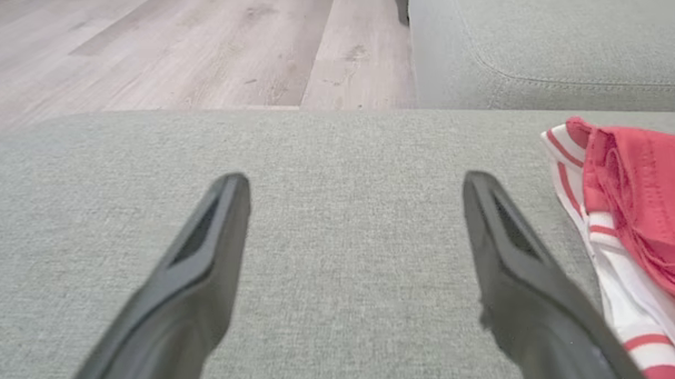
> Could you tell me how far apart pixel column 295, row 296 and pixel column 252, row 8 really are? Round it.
1.8m
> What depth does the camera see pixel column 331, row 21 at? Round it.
1.8m
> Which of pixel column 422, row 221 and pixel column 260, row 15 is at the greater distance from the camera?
pixel column 260, row 15
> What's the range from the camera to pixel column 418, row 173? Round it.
0.3m
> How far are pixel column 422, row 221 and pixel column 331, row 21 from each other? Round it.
1.6m
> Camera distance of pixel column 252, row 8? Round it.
1.9m
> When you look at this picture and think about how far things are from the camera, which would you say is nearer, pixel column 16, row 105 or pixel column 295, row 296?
pixel column 295, row 296
